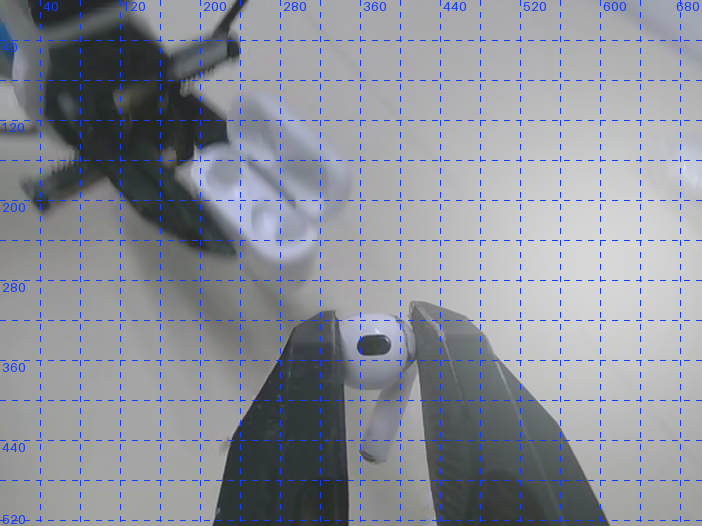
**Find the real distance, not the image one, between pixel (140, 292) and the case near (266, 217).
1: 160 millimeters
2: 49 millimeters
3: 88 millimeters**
1

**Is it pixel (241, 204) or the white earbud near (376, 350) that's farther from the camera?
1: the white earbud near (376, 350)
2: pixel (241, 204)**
2

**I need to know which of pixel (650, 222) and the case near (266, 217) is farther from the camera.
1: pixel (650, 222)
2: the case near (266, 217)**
1

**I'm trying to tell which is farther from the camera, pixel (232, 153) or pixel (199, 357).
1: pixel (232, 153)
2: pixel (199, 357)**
2

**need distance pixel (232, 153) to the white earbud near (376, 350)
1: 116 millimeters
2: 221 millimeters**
1

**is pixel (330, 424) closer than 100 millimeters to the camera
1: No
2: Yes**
2

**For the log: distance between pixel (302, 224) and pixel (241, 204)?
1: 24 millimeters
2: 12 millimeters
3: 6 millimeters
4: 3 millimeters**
1

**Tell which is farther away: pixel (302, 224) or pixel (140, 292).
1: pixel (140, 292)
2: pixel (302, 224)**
1

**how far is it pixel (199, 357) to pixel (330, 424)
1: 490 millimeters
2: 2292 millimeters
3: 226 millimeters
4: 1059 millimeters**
3

